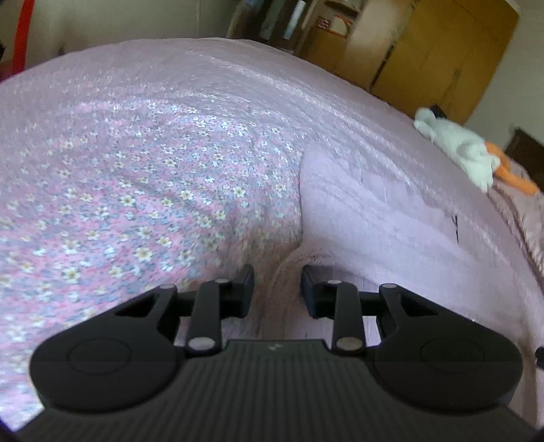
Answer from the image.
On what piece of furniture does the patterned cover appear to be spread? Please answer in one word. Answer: Bed
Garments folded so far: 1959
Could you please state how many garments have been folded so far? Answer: So far, 1959 garments have been folded.
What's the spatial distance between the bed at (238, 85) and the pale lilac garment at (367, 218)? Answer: Looks like 13 inches.
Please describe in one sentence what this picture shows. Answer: A black two-fingered gripper is positioned over a pale lilac piece of fabric lying on a floral-patterned cover, with pillows in the background.
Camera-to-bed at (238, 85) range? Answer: Roughly 17 inches from the viewpoint.
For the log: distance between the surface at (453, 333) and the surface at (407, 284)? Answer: About 7 inches, straight-line.
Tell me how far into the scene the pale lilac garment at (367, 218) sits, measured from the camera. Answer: Roughly 10 inches.
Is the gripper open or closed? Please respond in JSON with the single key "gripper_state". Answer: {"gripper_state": "open"}
